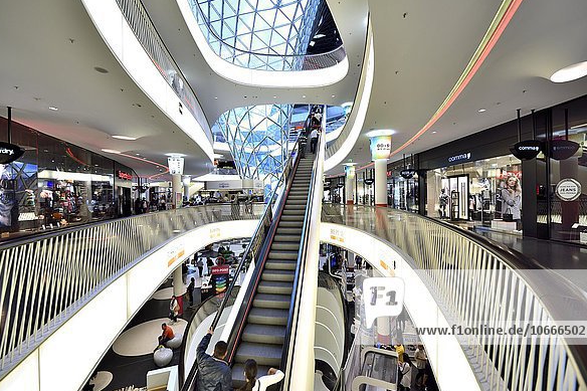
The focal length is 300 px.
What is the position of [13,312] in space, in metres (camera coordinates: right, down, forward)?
(-3.95, 1.64, 4.20)

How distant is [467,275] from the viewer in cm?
438

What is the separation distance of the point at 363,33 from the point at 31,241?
508 inches

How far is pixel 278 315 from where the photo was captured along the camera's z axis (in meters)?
6.29

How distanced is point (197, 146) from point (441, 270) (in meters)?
11.7

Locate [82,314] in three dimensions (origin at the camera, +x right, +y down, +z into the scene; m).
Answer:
(-3.67, 2.07, 5.19)

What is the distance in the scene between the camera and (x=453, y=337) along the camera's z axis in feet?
14.2

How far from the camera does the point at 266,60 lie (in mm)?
25170

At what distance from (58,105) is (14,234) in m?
5.09

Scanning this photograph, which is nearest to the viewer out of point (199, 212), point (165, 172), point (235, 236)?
point (199, 212)

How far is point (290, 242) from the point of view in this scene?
8.95m

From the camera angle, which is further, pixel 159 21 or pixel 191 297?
pixel 191 297

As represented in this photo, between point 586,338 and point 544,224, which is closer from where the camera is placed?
point 586,338

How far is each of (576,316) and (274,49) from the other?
112 feet

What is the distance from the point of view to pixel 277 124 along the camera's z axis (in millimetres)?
42961

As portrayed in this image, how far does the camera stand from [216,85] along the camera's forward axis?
17018mm

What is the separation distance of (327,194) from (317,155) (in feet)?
107

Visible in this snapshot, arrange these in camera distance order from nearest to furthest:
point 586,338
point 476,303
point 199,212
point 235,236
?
point 586,338
point 476,303
point 199,212
point 235,236

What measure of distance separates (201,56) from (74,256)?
1147 cm

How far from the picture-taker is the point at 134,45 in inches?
253

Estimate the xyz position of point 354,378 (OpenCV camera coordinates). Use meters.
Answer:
(1.99, 5.99, 9.73)

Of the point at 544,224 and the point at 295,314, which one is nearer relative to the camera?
the point at 295,314

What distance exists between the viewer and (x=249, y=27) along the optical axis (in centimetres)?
2794
